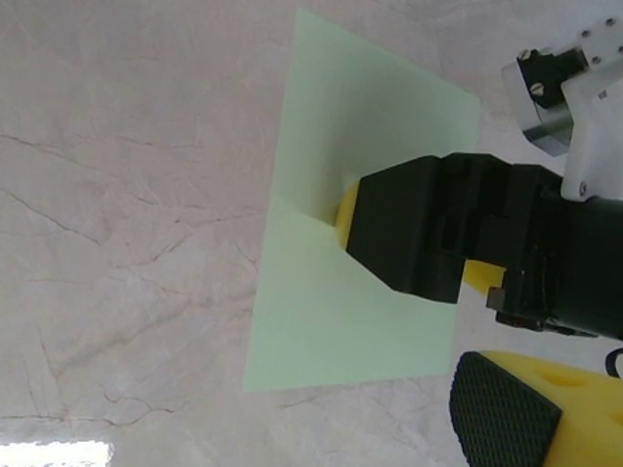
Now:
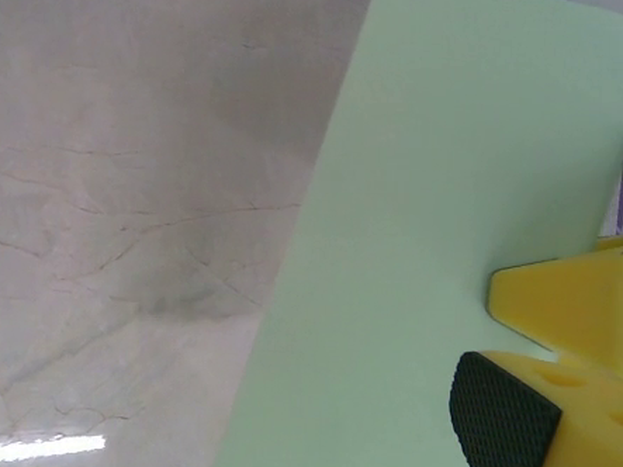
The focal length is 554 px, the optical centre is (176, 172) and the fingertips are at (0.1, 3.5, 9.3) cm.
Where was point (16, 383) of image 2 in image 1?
[69, 367]
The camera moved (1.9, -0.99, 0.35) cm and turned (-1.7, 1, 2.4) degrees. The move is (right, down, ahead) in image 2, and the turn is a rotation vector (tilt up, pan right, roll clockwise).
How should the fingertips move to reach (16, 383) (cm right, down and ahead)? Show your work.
Same point in image 1: (69, 367)
Lens distortion: small
Without the rotation = (69, 367) rotated by (1.7, -1, -2.4) degrees = (68, 354)
Parallax in x = 68 - 16 = 52 px
Pixels from centre = 68 - 176 = -108 px
Depth = (focal length × move right - pixels from centre × move ahead) / parallax = (554 × 1.9 - (-108) × 0.35) / 52 = (1052.6 - (-37.8)) / 52 = 1090.4 / 52 = 21.0 cm
Right of the camera = (x - centre x) × depth / focal length = (16 - 176) × 21.0 / 554 = -6.1 cm
Down from the camera = (y - centre y) × depth / focal length = (383 - 172) × 21.0 / 554 = 8.0 cm
Offset = (right, down, depth) - fingertips = (-6.1, 8.0, 21.0) - (0.1, 3.5, 9.3) = (-6.2, 4.5, 11.7) cm
Between the fingers? no
